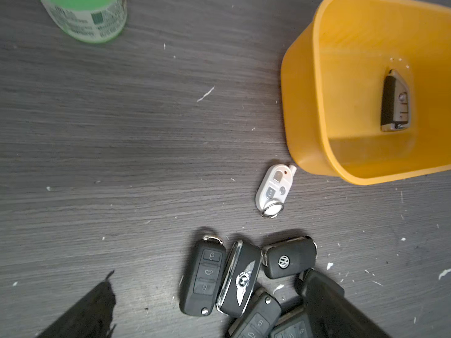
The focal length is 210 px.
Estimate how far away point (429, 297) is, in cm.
30.8
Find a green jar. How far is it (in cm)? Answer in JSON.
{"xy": [91, 19], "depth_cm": 15.1}
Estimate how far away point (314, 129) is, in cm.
17.3
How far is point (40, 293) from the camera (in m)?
0.166
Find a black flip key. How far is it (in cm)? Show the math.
Location: (201, 281)
Endpoints: (186, 271), (220, 280)
Size in pixels = sqrt((220 - 186)^2 + (280 - 271)^2) = 35 px
Actual size ≈ 3.3 cm
Distance from the camera = focal length * actual size / size in pixels = 210 * 3.3 / 35 = 19.8 cm
